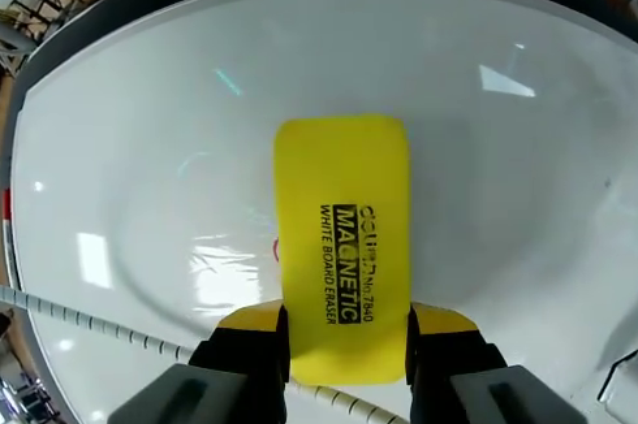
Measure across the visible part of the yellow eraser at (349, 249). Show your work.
Real size ≈ 4.3 cm
Endpoints: (280, 253), (407, 247)
Apparent size = sqrt((407 - 280)^2 + (253 - 247)^2) = 127 px
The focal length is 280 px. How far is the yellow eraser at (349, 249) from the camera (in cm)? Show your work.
Distance = focal length * real size / apparent size = 280 * 4.3 / 127 = 9.5 cm
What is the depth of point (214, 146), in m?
0.125
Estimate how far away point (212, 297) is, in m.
0.122
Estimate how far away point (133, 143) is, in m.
0.126
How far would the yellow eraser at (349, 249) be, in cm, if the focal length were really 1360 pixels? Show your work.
Distance = focal length * real size / apparent size = 1360 * 4.3 / 127 = 46.0 cm
